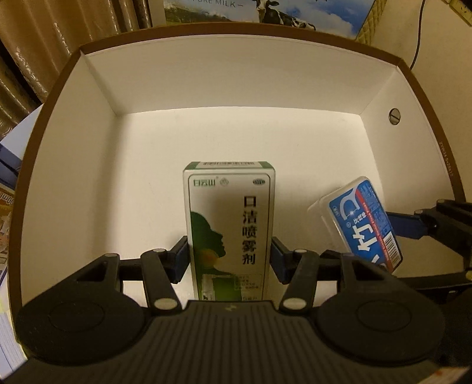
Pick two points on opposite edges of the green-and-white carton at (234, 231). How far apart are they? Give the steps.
Real size ≈ 5.1 cm
Edges: (187, 231), (271, 231)
Size in pixels = 271 - 187 = 84 px
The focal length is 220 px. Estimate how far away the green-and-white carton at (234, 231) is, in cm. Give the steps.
Depth = focal length × real size / size in pixels = 220 × 5.1 / 84 = 13.4 cm
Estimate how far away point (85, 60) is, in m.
0.15
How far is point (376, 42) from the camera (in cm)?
47.7
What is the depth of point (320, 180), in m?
0.23
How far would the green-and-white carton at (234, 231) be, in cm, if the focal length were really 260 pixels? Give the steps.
Depth = focal length × real size / size in pixels = 260 × 5.1 / 84 = 15.8 cm
